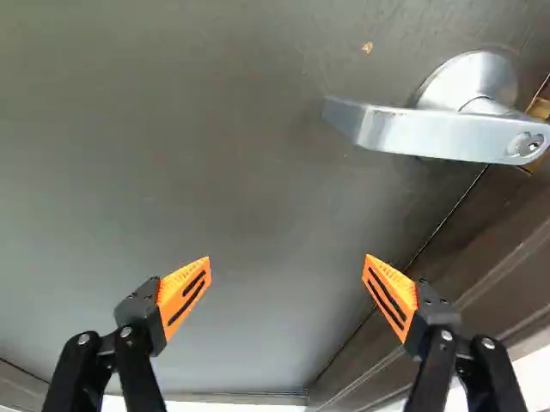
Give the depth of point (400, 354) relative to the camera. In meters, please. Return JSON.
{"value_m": 0.32}
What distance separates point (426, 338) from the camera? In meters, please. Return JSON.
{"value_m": 0.11}
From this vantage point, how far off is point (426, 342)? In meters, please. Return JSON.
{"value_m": 0.11}
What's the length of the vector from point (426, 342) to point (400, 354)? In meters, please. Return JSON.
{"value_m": 0.28}
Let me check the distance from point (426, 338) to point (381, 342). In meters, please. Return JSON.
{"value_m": 0.31}
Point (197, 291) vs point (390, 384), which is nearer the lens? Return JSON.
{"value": "point (197, 291)"}
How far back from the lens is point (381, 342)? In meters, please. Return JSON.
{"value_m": 0.35}
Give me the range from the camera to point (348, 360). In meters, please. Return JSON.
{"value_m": 0.47}
